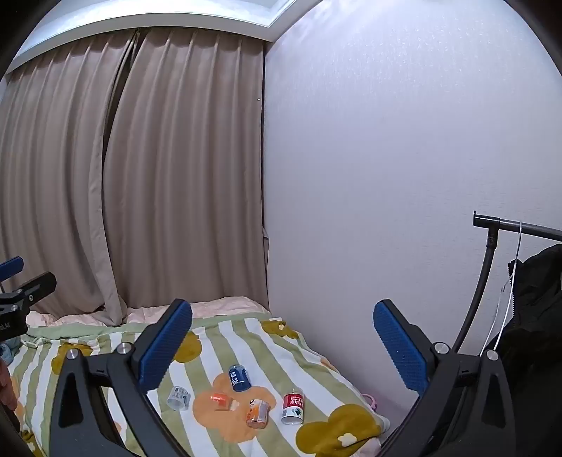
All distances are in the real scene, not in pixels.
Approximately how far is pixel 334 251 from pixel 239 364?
1.794 feet

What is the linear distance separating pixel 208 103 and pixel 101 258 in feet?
3.252

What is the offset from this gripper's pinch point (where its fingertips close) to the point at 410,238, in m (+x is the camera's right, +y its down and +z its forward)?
(0.349, -0.037, 0.387)

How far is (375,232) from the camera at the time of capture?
2.039ft

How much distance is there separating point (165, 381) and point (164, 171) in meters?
1.000

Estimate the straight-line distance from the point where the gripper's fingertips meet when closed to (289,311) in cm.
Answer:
107.8

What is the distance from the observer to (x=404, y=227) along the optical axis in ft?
1.736

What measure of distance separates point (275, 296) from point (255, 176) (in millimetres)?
717

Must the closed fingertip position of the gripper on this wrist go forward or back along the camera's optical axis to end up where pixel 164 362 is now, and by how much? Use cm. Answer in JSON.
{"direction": "back", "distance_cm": 5.5}

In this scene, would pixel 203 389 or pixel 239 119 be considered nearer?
pixel 203 389

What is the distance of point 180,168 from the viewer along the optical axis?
3.413 ft

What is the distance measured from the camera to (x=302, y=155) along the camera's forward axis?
0.885 m

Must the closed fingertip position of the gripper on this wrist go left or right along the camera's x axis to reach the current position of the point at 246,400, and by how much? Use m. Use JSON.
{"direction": "left", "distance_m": 0.112}

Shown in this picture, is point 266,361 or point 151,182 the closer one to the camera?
point 266,361

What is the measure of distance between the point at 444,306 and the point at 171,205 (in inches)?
49.09

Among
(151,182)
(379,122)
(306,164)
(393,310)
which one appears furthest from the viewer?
(151,182)

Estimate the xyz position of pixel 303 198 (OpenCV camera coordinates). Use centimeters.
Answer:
(9.4, -17.4, 92.7)

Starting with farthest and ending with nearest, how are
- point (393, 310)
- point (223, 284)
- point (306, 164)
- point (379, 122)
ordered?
point (223, 284) → point (306, 164) → point (379, 122) → point (393, 310)

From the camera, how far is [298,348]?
2.500 ft

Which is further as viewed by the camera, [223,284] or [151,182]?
[223,284]

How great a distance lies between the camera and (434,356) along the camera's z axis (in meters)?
0.060

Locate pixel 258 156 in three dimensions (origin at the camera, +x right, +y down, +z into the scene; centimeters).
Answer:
(-13.3, -47.2, 118.0)

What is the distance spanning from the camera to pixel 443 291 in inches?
16.87

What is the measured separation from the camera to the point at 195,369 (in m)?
0.623

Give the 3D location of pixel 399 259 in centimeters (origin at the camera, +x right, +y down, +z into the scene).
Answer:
(33.6, 6.1, 55.2)

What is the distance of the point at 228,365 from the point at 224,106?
1.298m

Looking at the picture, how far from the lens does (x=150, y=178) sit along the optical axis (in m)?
0.977
